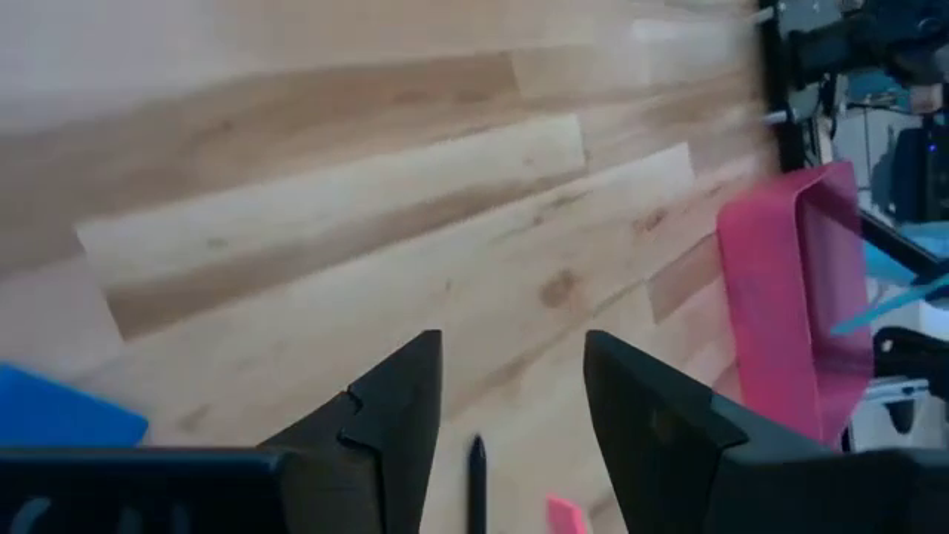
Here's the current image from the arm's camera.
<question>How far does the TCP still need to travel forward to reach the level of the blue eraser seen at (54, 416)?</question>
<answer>Around 3.7 cm forward.</answer>
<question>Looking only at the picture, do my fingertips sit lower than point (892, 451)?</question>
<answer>No.</answer>
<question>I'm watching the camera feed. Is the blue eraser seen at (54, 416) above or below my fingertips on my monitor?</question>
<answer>The blue eraser seen at (54, 416) appears below the fingertips in the 2D image.</answer>
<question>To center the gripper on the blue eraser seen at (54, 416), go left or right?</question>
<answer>Looks like left.</answer>
